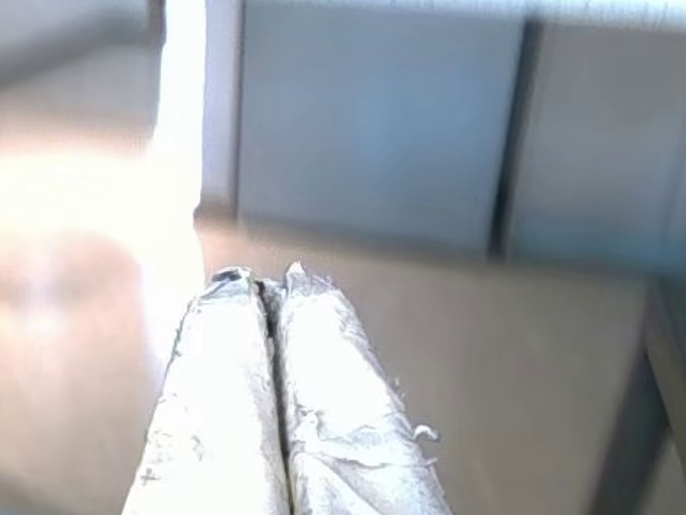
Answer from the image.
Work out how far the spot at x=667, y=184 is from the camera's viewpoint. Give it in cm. 229.8 centimetres, roughly.
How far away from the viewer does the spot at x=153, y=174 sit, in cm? About 293.6 centimetres from the camera.
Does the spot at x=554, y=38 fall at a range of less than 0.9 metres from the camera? No
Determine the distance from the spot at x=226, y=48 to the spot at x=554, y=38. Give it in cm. That's roughly 73.8 centimetres.
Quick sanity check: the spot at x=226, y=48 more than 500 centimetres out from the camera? No
